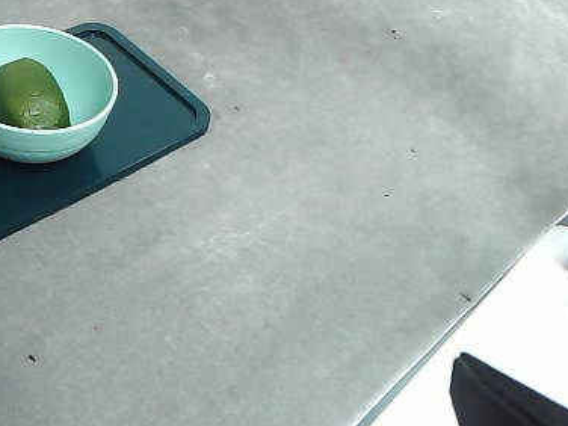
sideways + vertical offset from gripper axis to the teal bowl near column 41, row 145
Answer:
left 11.1 centimeters, down 5.4 centimeters
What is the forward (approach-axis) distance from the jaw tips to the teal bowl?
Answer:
35.8 centimeters
